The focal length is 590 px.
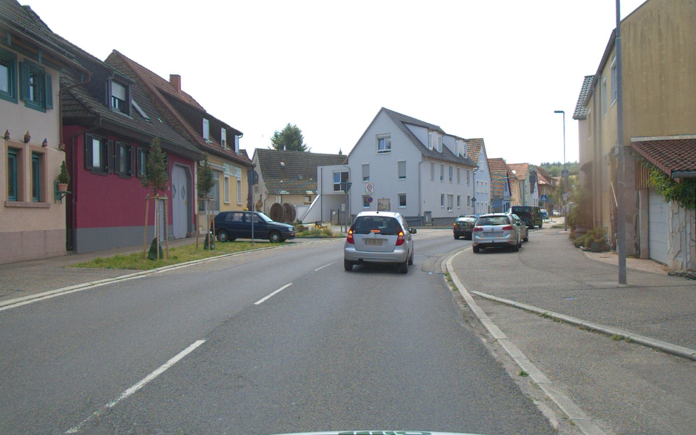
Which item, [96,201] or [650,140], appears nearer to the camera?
[650,140]

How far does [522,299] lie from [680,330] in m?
3.35

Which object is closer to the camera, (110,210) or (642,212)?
(642,212)

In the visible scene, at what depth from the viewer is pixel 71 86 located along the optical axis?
70.7ft

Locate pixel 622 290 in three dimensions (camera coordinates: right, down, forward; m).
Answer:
(4.84, 1.31, 10.55)

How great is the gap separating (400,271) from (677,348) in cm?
992

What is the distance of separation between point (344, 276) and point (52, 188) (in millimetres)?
9972

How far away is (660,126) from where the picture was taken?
17.7 meters

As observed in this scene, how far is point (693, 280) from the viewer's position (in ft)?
36.9

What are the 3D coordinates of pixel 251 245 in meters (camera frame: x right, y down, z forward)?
(-4.24, 1.23, 24.15)

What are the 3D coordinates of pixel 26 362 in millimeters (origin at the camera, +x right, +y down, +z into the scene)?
(-3334, 1441, 5966)

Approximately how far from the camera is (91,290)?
37.1ft

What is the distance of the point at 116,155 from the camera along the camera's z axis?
22.5 m

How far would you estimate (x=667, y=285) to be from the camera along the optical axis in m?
10.8

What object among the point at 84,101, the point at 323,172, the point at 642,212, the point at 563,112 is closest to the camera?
the point at 642,212

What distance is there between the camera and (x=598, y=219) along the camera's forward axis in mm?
26262

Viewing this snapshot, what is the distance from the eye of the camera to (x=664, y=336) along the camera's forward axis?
688cm

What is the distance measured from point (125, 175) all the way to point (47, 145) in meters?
5.74

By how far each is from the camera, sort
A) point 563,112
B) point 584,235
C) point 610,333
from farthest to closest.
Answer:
point 563,112 → point 584,235 → point 610,333

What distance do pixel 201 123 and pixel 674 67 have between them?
83.3ft

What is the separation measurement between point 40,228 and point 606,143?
19867 mm

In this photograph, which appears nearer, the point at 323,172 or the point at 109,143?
the point at 109,143

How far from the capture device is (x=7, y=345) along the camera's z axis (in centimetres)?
671
